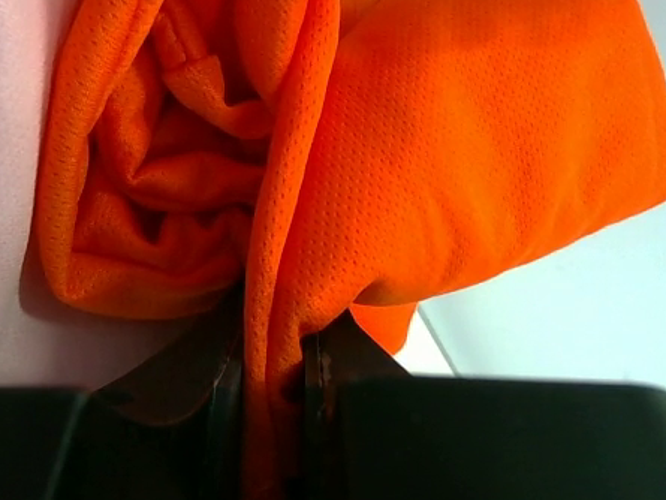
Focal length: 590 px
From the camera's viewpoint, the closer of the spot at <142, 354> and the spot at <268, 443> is the spot at <268, 443>.
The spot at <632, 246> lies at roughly 416mm from the camera.
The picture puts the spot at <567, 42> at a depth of 141mm.
